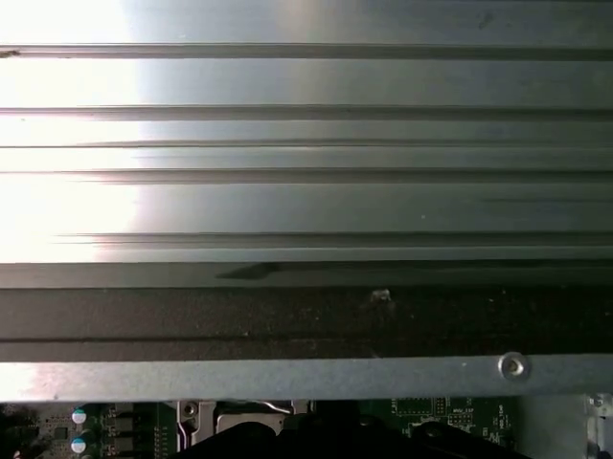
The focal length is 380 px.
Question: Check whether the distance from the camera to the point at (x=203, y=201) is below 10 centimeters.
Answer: no

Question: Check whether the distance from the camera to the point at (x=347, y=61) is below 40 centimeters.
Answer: yes

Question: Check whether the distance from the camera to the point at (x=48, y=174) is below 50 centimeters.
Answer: yes

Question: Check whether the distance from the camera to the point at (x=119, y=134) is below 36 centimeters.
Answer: yes

